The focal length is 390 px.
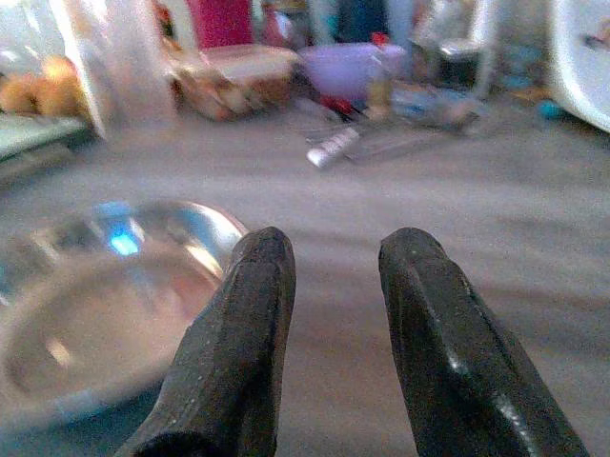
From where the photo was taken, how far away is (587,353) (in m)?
0.161

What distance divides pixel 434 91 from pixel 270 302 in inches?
18.05

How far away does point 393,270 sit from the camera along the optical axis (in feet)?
0.282

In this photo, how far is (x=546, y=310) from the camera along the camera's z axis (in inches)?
7.26

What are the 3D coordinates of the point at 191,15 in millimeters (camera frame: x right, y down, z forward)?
(-163, -297, 545)

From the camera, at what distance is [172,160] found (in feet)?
1.244

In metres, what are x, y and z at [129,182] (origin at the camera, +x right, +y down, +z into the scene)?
(-0.159, -0.038, 0.345)

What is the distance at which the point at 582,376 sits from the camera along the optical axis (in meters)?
0.151

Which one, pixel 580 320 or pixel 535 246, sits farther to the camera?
pixel 535 246

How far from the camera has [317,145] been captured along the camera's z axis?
384 mm

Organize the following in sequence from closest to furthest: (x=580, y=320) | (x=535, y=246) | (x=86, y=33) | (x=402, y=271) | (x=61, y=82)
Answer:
(x=402, y=271), (x=580, y=320), (x=535, y=246), (x=86, y=33), (x=61, y=82)

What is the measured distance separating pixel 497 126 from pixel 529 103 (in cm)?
8.4

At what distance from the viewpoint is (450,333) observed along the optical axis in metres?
0.061

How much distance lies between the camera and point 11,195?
0.334 m

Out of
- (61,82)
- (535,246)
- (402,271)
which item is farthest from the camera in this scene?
(61,82)

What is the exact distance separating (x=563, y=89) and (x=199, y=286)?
35.5 centimetres

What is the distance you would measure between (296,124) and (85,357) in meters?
0.327

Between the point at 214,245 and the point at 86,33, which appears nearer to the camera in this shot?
the point at 214,245

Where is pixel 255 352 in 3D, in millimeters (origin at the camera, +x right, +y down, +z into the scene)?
(-8, 19, 59)

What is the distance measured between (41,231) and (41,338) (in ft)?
0.191

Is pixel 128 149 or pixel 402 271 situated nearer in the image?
pixel 402 271

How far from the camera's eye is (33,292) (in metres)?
0.198

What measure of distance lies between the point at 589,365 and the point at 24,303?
0.259 meters
